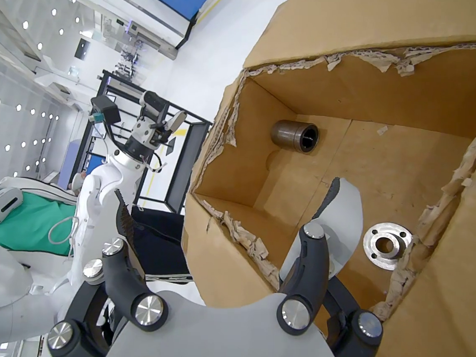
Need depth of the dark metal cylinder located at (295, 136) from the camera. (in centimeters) 35.1 centimeters
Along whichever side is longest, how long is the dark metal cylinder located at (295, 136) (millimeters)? 92 millimeters
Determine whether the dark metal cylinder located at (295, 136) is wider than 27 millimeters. Yep
